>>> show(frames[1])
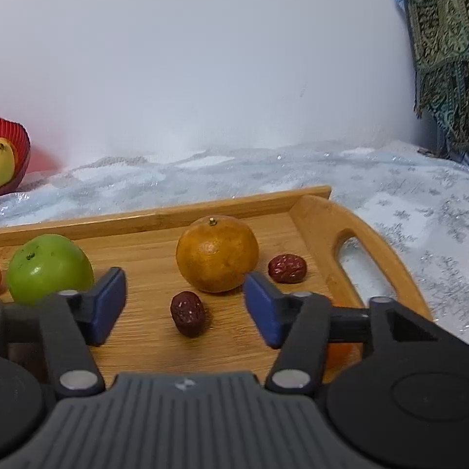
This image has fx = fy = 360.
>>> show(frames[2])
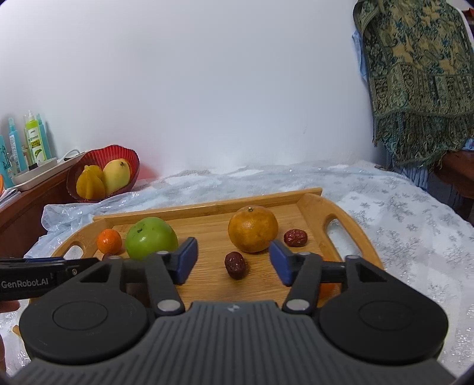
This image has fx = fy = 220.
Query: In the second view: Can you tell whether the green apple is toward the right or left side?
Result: Left.
